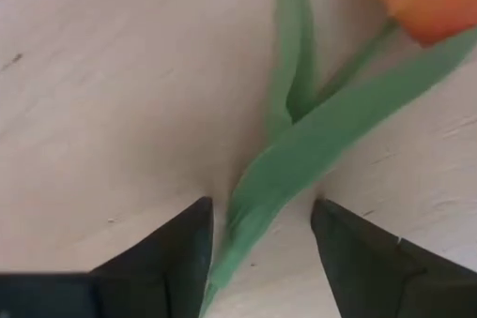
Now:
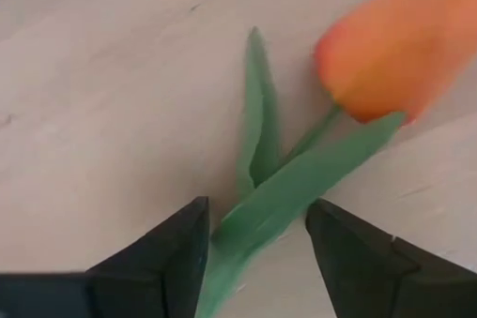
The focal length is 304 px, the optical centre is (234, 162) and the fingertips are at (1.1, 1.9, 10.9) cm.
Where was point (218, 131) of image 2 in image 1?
[251, 64]
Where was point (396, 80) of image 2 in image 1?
out of view
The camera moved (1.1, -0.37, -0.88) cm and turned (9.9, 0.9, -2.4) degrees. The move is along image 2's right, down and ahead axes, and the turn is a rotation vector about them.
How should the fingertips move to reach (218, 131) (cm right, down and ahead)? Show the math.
Same point in image 1: (251, 64)
Lens distortion: small
Corrected for the turn = (251, 64) rotated by (-9.9, -0.9, 2.4) degrees = (248, 120)
Parallax in x = 248 - 218 = 30 px
Pixels from centre = 248 - 234 = 14 px
Depth = (focal length * move right - pixels from centre * move ahead) / parallax = (304 * 1.1 - 14 * (-0.88)) / 30 = (334.4 - (-12.32)) / 30 = 346.72 / 30 = 11.6 cm
Right of the camera = (x - centre x) * depth / focal length = (218 - 234) * 11.6 / 304 = -0.6 cm
Down from the camera = (y - centre y) * depth / focal length = (131 - 162) * 11.6 / 304 = -1.2 cm
Offset = (right, down, depth) - fingertips = (-0.6, -1.2, 11.6) - (1.1, 1.9, 10.9) = (-1.7, -3.1, 0.7) cm
If I closed now, would that point be between the fingertips? no
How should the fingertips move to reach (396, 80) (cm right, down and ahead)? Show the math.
Same point in image 1: out of view, so can't triangulate
Depth ≈ 9.2 cm
Right of the camera = (x - centre x) * depth / focal length = (396 - 234) * 9.2 / 304 = 4.9 cm
Down from the camera = (y - centre y) * depth / focal length = (80 - 162) * 9.2 / 304 = -2.5 cm
Offset = (right, down, depth) - fingertips = (4.9, -2.5, 9.2) - (1.1, 1.9, 10.9) = (3.8, -4.4, -1.7) cm
If I closed now, would that point be between the fingertips? no
